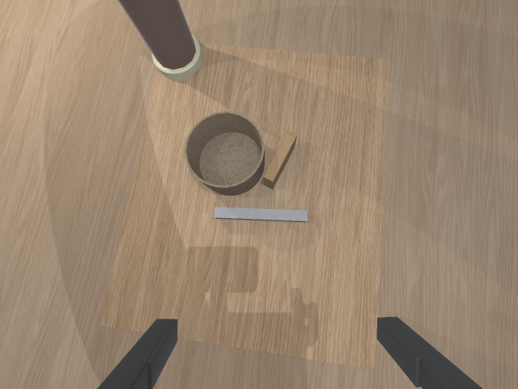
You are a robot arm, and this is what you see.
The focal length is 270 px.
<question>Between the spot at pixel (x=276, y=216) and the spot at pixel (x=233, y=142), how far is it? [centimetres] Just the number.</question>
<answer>14.9</answer>
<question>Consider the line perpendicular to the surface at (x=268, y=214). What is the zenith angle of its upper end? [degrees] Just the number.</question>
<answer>0</answer>
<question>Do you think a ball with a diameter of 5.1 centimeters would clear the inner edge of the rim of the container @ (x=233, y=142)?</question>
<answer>yes</answer>
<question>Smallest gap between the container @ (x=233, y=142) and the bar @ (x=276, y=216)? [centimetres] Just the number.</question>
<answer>2.2</answer>
